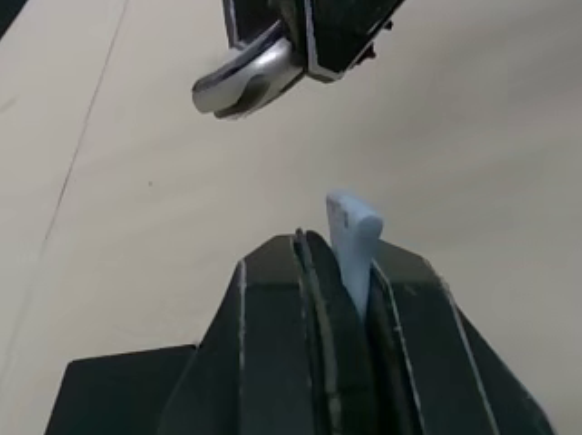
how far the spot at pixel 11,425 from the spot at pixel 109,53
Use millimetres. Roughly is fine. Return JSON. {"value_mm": 239}
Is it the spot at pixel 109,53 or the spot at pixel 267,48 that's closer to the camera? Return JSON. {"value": "spot at pixel 267,48"}
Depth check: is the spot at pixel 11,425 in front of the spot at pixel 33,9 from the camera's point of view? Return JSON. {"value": true}
